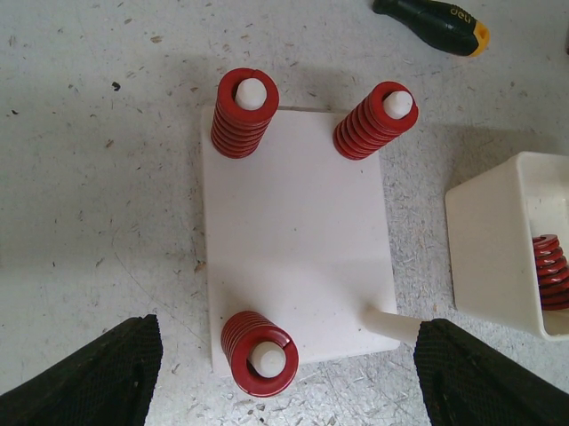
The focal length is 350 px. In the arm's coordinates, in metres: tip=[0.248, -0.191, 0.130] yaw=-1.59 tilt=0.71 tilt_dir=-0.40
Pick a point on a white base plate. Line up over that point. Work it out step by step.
White base plate: at (297, 240)
Going straight down, the gripper lands at: (248, 318)
Gap right in the image ~ 0.036 m
Gap up in the image ~ 0.043 m
Image right, in the arm's axes = (cos(yaw), sin(yaw)) = (cos(-1.59), sin(-1.59)) = (-0.019, -1.000)
Image up, in the arm's axes = (-sin(yaw), cos(yaw)) = (1.000, -0.019)
Move = gap right * image right + gap up * image up = 0.036 * (-0.019, -1.000) + 0.043 * (1.000, -0.019) = (0.042, -0.037) m
Target = tip + move = (0.248, -0.191) + (0.042, -0.037) = (0.290, -0.228) m
Distance to move = sqrt(0.042**2 + (-0.037)**2) = 0.056 m
Lined up already (within 0.02 m)? 0.056 >= 0.02, so no
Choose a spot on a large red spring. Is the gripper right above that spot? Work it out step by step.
Large red spring: at (368, 129)
Going straight down, the gripper lands at: (248, 318)
Gap right in the image ~ 0.067 m
Gap up in the image ~ 0.103 m
Image right, in the arm's axes = (cos(yaw), sin(yaw)) = (cos(-1.59), sin(-1.59)) = (-0.019, -1.000)
Image up, in the arm's axes = (-sin(yaw), cos(yaw)) = (1.000, -0.019)
Move = gap right * image right + gap up * image up = 0.067 * (-0.019, -1.000) + 0.103 * (1.000, -0.019) = (0.102, -0.069) m
Target = tip + move = (0.248, -0.191) + (0.102, -0.069) = (0.350, -0.260) m
Distance to move = sqrt(0.102**2 + (-0.069)**2) = 0.123 m
Lined up (within 0.02 m)? 0.123 >= 0.02, so no
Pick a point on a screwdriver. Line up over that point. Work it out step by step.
Screwdriver: at (441, 24)
Going straight down, the gripper lands at: (248, 318)
Gap right in the image ~ 0.151 m
Gap up in the image ~ 0.215 m
Image right, in the arm's axes = (cos(yaw), sin(yaw)) = (cos(-1.59), sin(-1.59)) = (-0.019, -1.000)
Image up, in the arm's axes = (-sin(yaw), cos(yaw)) = (1.000, -0.019)
Move = gap right * image right + gap up * image up = 0.151 * (-0.019, -1.000) + 0.215 * (1.000, -0.019) = (0.212, -0.155) m
Target = tip + move = (0.248, -0.191) + (0.212, -0.155) = (0.460, -0.346) m
Distance to move = sqrt(0.212**2 + (-0.155)**2) = 0.263 m
Lined up already (within 0.02 m)? 0.263 >= 0.02, so no
